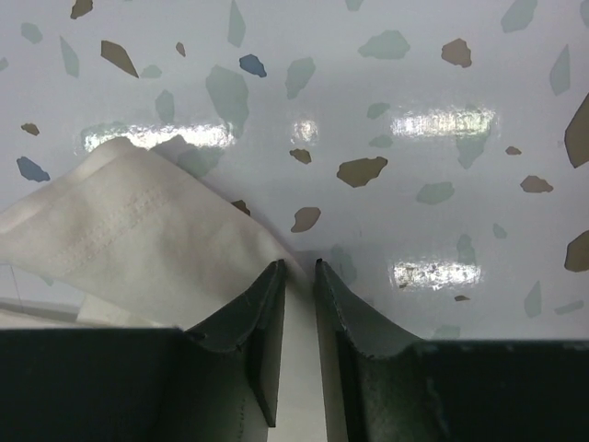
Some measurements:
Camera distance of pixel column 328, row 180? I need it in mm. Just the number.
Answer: 142
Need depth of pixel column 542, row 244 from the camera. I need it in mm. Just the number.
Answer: 138
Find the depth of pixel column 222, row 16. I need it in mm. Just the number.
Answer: 132
